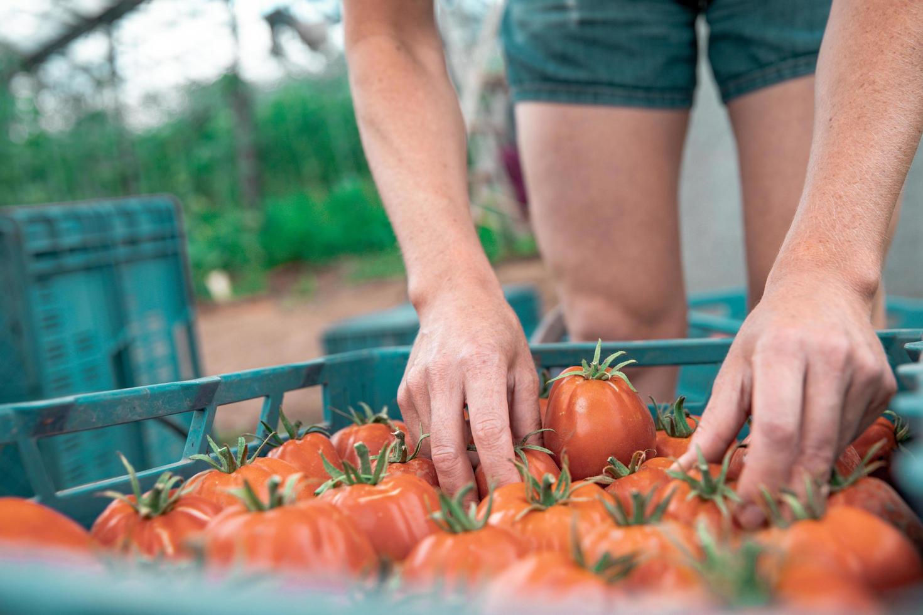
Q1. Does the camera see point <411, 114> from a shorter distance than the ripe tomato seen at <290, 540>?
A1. no

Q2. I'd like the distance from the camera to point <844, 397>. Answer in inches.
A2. ~26.3 inches

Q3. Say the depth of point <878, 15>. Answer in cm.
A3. ~75.5 centimetres

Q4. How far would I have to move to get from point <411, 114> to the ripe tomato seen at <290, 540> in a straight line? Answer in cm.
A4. ~38.7 centimetres

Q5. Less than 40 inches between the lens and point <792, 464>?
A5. yes

